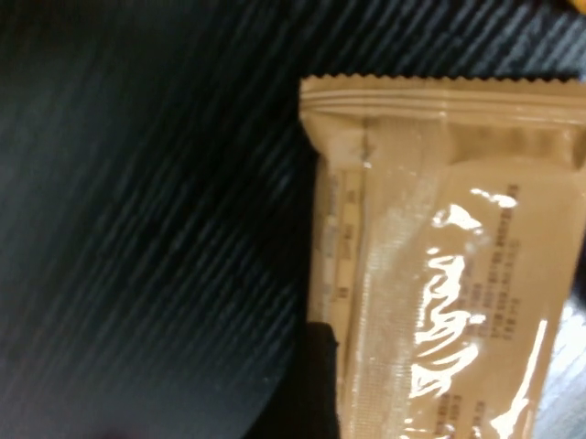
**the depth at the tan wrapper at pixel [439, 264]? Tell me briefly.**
The distance from the camera to the tan wrapper at pixel [439, 264] is 13.3 centimetres.

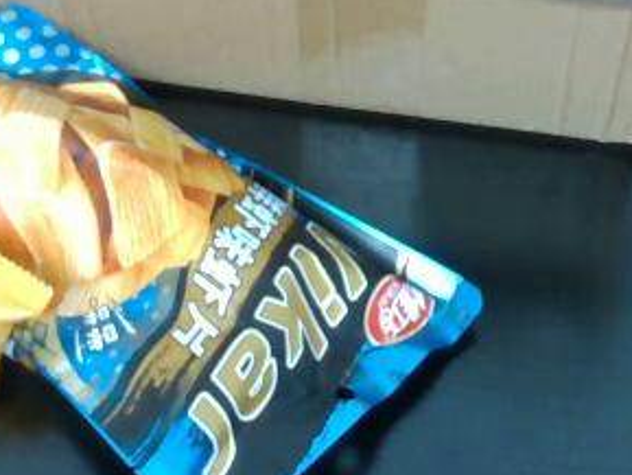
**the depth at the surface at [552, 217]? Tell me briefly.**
The distance from the camera to the surface at [552, 217] is 53.8 centimetres.

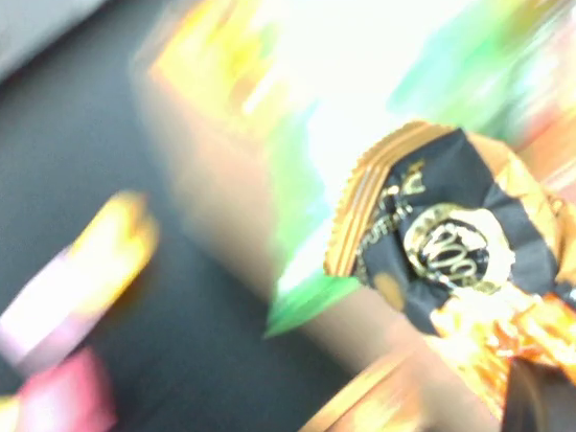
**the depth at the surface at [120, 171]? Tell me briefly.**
The distance from the camera to the surface at [120, 171] is 45.7 centimetres.

